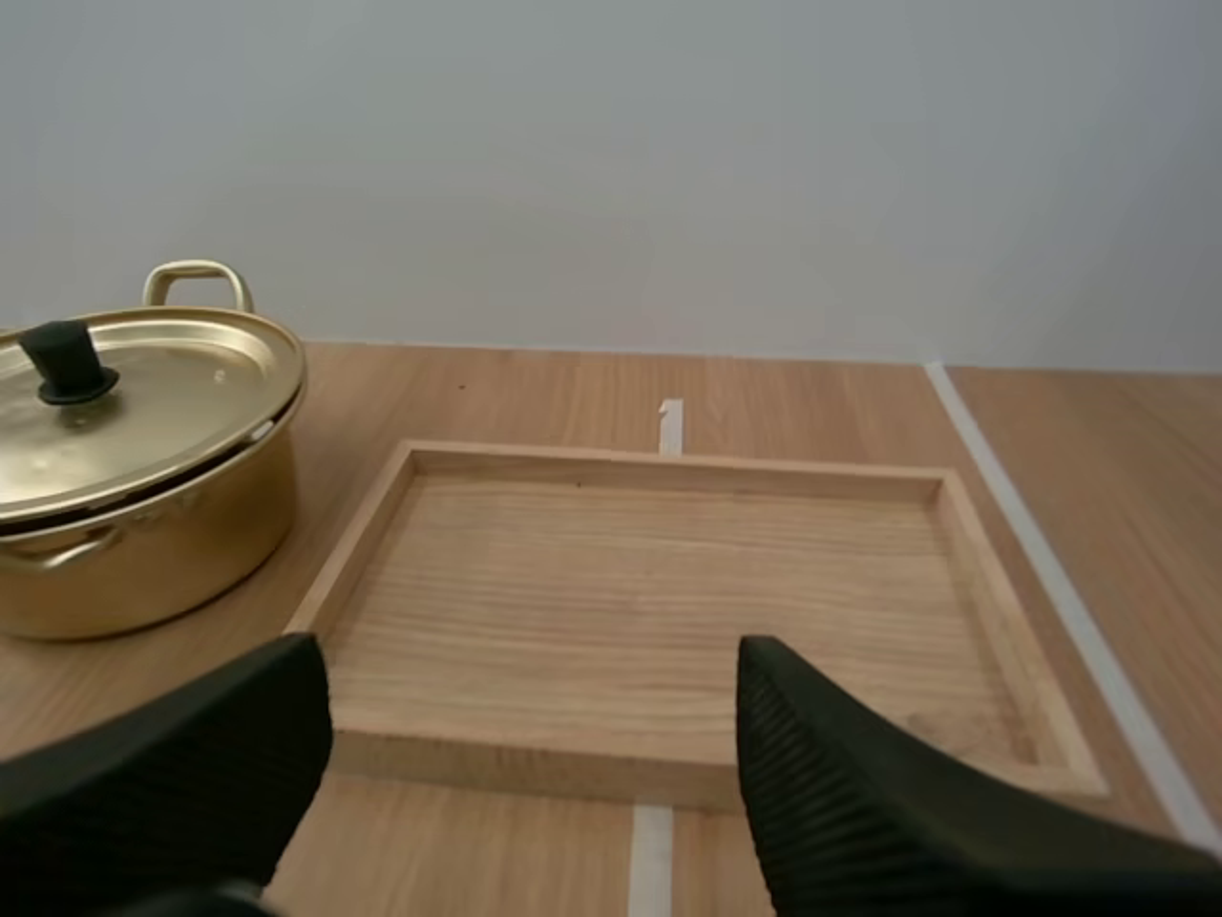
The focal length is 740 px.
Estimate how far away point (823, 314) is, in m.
0.461
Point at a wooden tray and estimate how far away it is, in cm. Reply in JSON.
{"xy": [527, 616], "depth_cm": 28.6}
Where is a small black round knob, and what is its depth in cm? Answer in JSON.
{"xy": [62, 352], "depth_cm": 27.8}
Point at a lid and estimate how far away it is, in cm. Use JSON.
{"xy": [180, 383], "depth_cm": 30.4}
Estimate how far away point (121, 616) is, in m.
0.278
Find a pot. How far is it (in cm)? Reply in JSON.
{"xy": [149, 482], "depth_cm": 24.7}
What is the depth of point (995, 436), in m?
0.404
